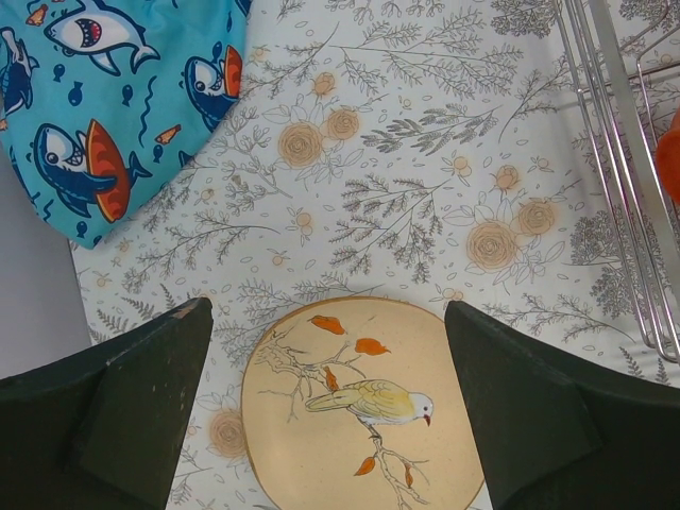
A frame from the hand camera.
depth from camera for the tan plate located at x=361, y=425
about 0.345 m

farther from camera: the spot at x=558, y=481 or the spot at x=444, y=421?
the spot at x=444, y=421

In this picture, how far from the camera is the spot at x=221, y=298?
about 0.376 m

If I'm looking through this camera, how far away is the spot at x=395, y=184?
about 0.349 m

Estimate the camera's range to the spot at x=124, y=402.
about 0.088 m

How far does the camera sit from the spot at x=650, y=60?
about 0.317 m

